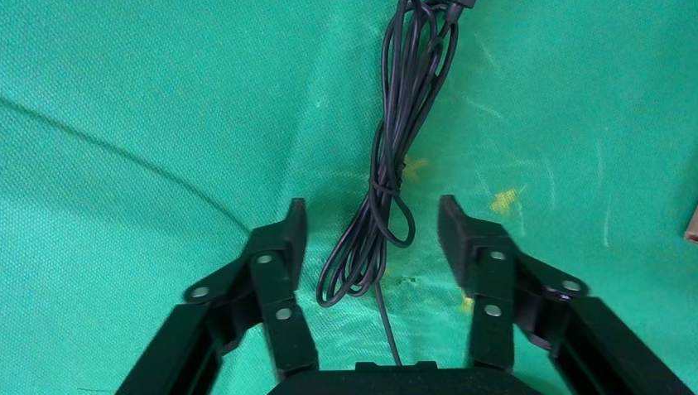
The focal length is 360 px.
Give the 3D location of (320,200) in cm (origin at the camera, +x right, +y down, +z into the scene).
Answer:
(-1.3, 0.2, 17.2)

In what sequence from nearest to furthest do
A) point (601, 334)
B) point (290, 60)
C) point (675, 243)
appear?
point (601, 334)
point (290, 60)
point (675, 243)

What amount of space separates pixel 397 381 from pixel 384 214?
0.101m

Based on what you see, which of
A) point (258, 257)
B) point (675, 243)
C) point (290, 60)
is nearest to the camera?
point (258, 257)

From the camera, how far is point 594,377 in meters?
0.084

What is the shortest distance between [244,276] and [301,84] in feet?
0.287

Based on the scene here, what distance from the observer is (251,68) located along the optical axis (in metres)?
0.152

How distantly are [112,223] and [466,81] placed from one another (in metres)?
0.173

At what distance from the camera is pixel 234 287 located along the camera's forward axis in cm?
10.6

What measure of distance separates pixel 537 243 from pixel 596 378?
127mm

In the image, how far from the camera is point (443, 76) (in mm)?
158

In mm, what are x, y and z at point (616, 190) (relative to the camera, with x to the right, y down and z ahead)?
(151, -4, 201)

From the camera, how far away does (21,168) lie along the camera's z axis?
5.71 inches

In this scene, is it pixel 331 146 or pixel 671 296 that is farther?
pixel 671 296

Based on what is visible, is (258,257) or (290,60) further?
(290,60)

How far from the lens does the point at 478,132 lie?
178 mm

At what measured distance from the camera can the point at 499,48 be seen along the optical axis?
0.170m

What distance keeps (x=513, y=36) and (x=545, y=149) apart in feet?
0.195

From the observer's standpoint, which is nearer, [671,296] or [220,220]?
[220,220]

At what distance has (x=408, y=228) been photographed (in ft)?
0.594

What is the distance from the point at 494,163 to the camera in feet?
0.602

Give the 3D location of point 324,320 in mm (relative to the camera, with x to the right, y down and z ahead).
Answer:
(-13, 64, 188)

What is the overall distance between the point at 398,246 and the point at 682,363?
0.238 metres
